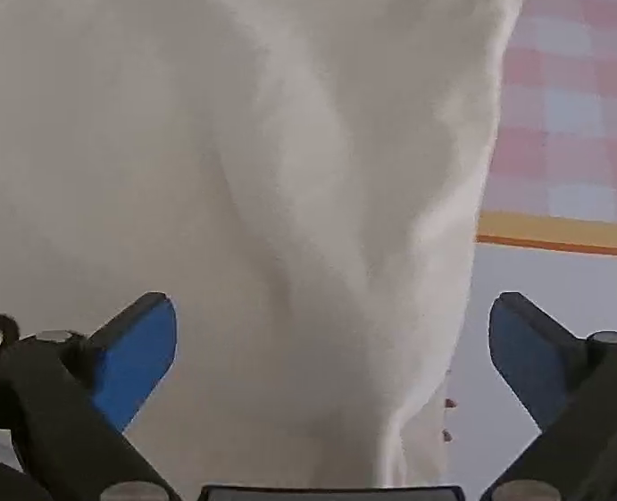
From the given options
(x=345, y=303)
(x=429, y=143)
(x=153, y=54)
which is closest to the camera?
(x=345, y=303)

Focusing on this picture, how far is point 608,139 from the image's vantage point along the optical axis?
249 mm

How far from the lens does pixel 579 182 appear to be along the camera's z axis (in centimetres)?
23.9

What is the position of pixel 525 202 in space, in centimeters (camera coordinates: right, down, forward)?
(8.0, -1.6, 23.6)

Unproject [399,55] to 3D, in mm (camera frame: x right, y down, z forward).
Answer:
(37, -78, 257)

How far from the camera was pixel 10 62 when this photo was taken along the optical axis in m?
0.292

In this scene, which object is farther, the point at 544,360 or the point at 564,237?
the point at 564,237

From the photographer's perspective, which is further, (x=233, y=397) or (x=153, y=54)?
(x=153, y=54)

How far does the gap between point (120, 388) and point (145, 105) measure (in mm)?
188

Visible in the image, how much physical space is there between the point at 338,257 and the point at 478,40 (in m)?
0.118

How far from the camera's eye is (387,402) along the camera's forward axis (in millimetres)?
169

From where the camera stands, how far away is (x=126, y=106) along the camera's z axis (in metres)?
0.265

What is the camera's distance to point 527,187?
239 millimetres

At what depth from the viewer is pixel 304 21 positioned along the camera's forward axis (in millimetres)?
279

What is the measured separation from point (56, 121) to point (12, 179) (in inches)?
1.34

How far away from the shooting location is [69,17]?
0.305 meters

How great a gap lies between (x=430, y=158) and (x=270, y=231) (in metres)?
0.058

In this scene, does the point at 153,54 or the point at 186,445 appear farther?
the point at 153,54

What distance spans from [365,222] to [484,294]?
0.048m

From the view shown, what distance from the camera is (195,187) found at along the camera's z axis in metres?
0.238

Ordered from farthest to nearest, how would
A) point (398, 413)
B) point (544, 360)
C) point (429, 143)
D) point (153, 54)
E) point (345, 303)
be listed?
1. point (153, 54)
2. point (429, 143)
3. point (345, 303)
4. point (398, 413)
5. point (544, 360)

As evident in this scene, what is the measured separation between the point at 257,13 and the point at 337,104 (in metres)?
0.072

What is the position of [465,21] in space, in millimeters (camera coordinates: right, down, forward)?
(67, -95, 263)
